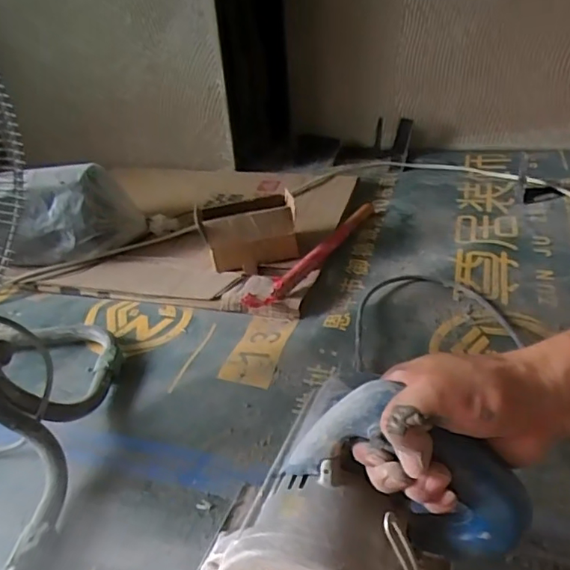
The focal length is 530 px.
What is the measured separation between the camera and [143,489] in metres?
0.534

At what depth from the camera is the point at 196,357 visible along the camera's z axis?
2.209 ft

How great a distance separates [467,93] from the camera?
3.528ft

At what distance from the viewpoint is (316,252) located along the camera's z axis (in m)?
0.787

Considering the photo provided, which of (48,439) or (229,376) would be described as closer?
(48,439)

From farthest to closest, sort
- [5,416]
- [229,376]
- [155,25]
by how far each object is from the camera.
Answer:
[155,25]
[229,376]
[5,416]

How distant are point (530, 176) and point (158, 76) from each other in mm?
733

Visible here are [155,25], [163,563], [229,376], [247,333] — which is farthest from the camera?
[155,25]

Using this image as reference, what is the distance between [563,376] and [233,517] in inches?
10.69

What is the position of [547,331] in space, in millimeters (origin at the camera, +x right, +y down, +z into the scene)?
(325, 58, 662)

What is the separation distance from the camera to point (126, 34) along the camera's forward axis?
989 mm

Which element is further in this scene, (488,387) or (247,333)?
(247,333)

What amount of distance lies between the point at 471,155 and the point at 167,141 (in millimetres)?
630

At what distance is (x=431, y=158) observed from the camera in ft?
3.573

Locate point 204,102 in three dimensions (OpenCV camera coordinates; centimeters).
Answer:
(-15.7, -35.6, 104.4)

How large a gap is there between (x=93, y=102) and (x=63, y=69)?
0.262 ft

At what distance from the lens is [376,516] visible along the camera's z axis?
33.5 centimetres

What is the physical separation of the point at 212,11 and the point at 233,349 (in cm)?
64.1

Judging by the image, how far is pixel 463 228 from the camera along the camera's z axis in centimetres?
88.4

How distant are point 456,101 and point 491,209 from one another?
0.988 feet

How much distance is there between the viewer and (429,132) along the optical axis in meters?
1.116

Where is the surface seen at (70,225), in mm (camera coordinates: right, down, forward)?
(-333, -92, 830)

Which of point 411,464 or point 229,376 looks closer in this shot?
point 411,464
